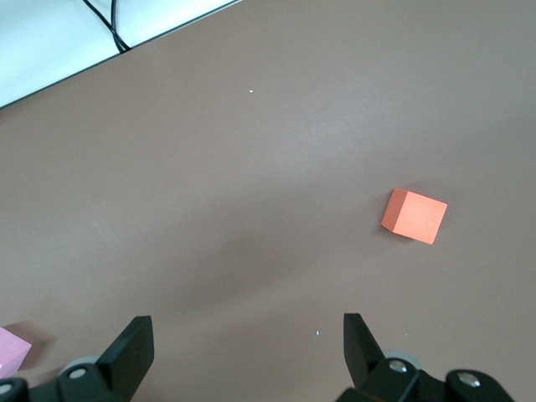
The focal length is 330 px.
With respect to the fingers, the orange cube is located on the right.
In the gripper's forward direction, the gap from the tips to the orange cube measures 28.9 centimetres.
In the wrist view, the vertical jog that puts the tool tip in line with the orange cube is 0.8 centimetres up.
